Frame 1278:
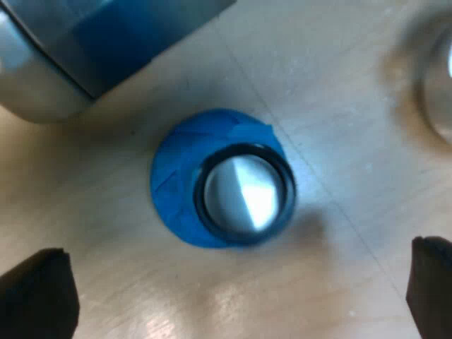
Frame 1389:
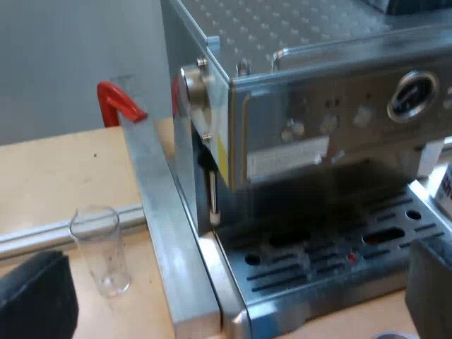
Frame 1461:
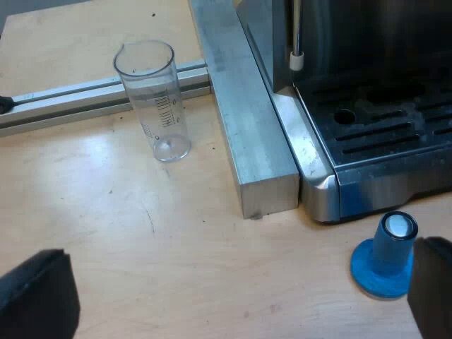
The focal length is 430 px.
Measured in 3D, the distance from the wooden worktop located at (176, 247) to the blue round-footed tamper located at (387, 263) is 17.4cm.
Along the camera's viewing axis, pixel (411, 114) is 37.7cm out.
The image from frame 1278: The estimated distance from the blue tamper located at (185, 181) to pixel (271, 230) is 3.6cm.
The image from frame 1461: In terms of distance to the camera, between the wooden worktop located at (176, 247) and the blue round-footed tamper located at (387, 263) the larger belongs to the wooden worktop.
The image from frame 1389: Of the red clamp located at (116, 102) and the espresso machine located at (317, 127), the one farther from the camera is the red clamp.
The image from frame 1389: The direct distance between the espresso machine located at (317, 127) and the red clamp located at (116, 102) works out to 49.9cm.
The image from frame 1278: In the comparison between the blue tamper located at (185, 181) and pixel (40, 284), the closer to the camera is pixel (40, 284).
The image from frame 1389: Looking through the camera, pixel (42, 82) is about 79.2cm away.
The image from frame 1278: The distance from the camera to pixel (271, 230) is 15.5cm.
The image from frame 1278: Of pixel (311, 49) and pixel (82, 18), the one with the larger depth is pixel (311, 49).
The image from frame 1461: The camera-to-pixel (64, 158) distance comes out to 46.3cm.
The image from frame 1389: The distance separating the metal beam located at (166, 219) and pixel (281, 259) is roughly 16.0cm.
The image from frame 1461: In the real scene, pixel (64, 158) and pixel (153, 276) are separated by 18.3cm, point to point.
